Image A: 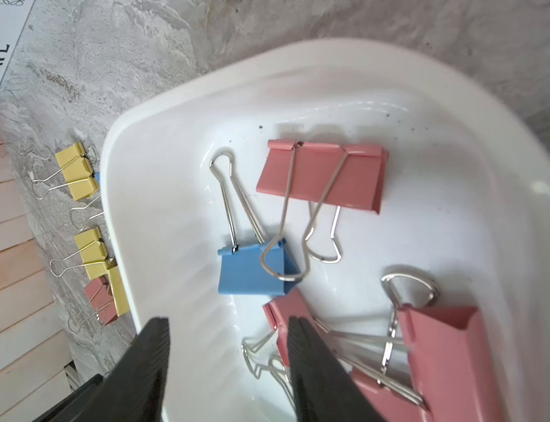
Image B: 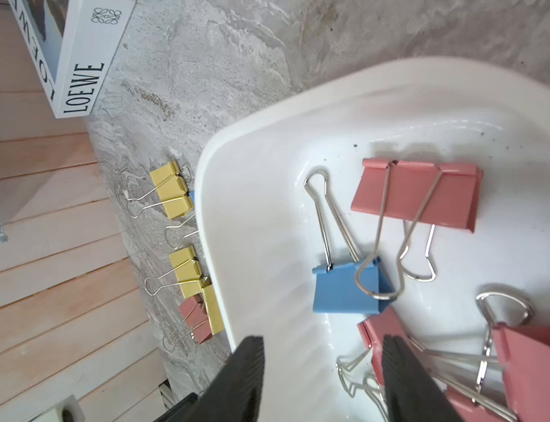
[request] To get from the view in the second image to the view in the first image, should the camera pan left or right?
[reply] Right.
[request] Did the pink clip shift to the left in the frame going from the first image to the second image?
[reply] No.
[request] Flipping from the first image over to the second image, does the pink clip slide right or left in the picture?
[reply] Right.
